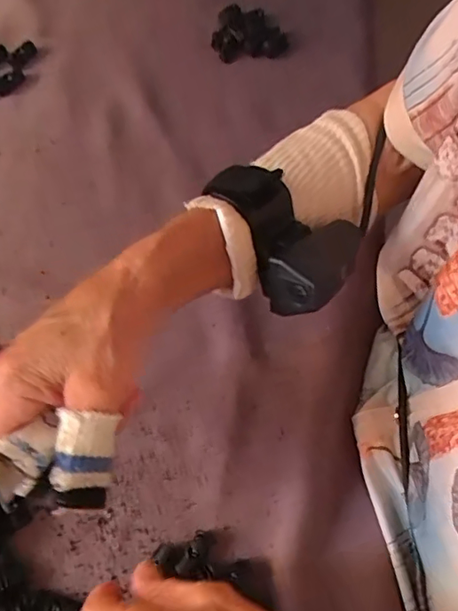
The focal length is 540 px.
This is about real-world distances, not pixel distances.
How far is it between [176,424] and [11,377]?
0.15 meters

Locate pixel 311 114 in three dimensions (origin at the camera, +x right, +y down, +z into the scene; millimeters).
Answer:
(82, -188, 553)

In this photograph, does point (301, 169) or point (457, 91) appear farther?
point (301, 169)

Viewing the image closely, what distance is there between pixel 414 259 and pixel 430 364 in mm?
70

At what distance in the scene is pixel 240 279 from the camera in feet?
0.99

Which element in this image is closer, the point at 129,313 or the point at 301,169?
the point at 129,313

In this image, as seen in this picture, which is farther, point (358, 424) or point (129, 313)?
point (358, 424)

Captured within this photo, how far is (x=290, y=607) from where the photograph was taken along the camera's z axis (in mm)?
301

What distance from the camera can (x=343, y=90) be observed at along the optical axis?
0.56 meters

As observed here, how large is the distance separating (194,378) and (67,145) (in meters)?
0.25

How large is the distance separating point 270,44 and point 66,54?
188 millimetres

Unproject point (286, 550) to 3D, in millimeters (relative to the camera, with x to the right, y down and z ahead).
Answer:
(35, 151, 317)

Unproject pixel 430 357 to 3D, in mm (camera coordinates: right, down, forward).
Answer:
(118, 32, 312)

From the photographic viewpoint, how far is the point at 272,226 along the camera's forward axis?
30.5 centimetres

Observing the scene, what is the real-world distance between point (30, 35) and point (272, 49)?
22.4 cm

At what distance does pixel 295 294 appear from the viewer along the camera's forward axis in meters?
0.28

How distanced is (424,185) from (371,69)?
11.97 inches

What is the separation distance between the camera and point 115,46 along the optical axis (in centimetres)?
51.5

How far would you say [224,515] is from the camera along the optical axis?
0.33 meters

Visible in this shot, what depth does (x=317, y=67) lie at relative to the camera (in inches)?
21.18

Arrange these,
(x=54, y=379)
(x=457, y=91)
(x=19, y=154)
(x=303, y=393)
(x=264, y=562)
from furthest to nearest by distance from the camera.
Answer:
1. (x=19, y=154)
2. (x=303, y=393)
3. (x=264, y=562)
4. (x=457, y=91)
5. (x=54, y=379)

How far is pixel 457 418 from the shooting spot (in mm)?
287

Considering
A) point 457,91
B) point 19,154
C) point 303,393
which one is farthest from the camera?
point 19,154
